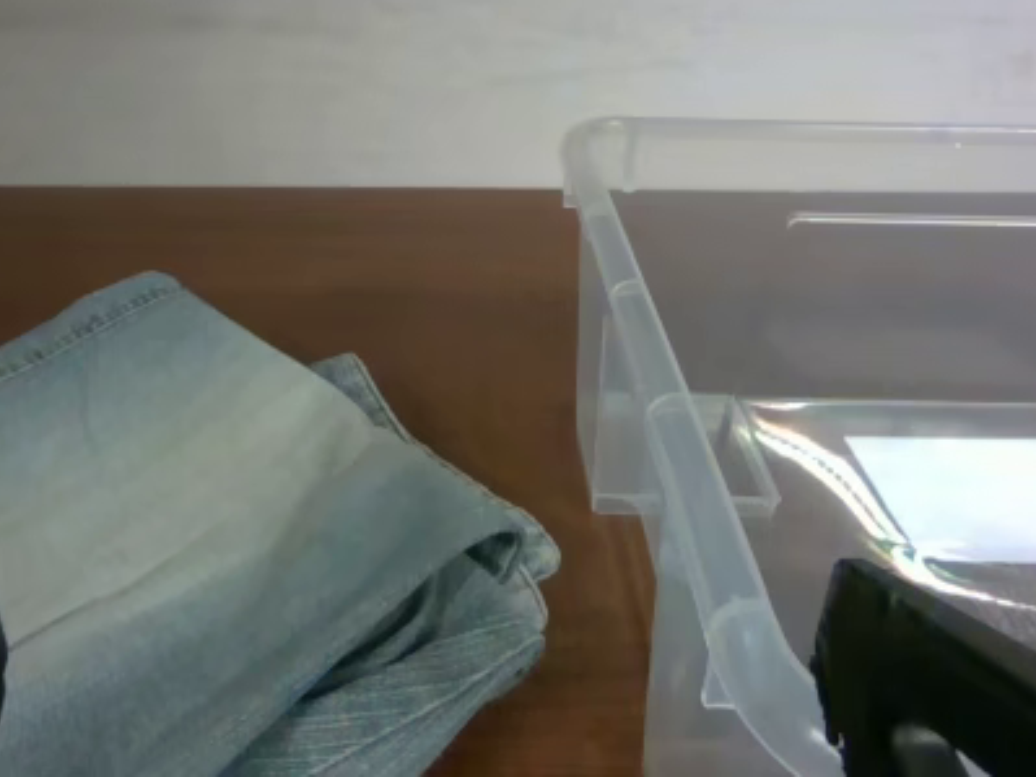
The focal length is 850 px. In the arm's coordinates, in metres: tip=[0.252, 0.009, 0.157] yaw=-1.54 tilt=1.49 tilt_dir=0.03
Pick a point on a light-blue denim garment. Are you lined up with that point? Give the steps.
Light-blue denim garment: pixel (273, 611)
Going straight down, the gripper lands: below the image
Offset right in the image: about -0.040 m
Offset up in the image: about 0.102 m
Image right, in the arm's axes = (cos(yaw), sin(yaw)) = (cos(-1.54), sin(-1.54)) = (0.031, -1.000)
Image up, in the arm's axes = (-sin(yaw), cos(yaw)) = (1.000, 0.031)
Move = offset right * image right + offset up * image up = -0.040 * (0.031, -1.000) + 0.102 * (1.000, 0.031) = (0.101, 0.043) m
Target = tip + move = (0.252, 0.009) + (0.101, 0.043) = (0.353, 0.052) m
Length of the move = sqrt(0.101^2 + 0.043^2) = 0.110 m
Lined up (within 0.02 m)? 0.110 >= 0.02, so no
